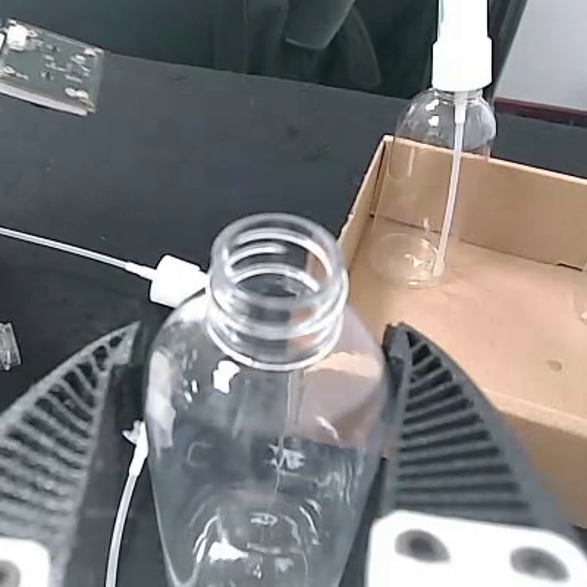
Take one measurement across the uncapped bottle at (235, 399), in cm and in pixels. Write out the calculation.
Real size ≈ 4.0 cm
Edges: (146, 399), (385, 399)
Size in pixels = 385 − 146 = 239 px
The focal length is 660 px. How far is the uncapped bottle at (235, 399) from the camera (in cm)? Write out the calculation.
Depth = focal length × real size ÷ size in pixels = 660 × 4.0 ÷ 239 = 11.0 cm
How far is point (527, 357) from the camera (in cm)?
30.7
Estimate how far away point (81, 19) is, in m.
0.762
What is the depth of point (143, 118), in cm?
45.0
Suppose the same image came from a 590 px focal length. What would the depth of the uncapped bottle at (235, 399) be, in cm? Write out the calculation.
Depth = focal length × real size ÷ size in pixels = 590 × 4.0 ÷ 239 = 9.9 cm
